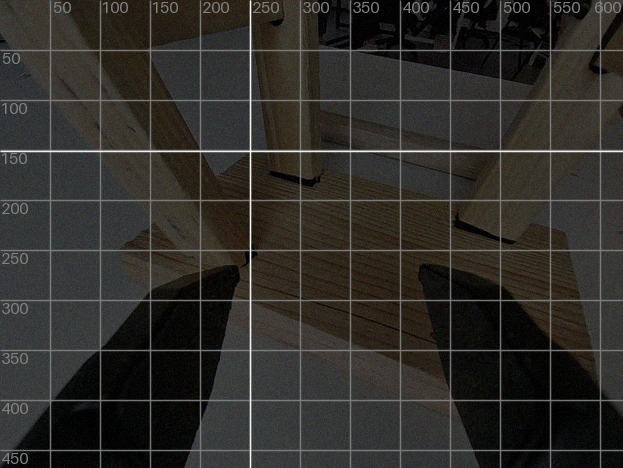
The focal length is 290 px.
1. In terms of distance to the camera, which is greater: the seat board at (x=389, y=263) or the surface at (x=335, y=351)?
the seat board at (x=389, y=263)
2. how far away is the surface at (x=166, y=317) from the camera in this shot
63 millimeters
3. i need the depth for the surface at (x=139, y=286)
177 millimeters
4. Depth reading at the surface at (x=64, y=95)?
96 millimeters
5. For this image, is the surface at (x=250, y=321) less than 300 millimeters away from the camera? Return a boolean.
true
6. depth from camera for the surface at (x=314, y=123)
204 millimeters
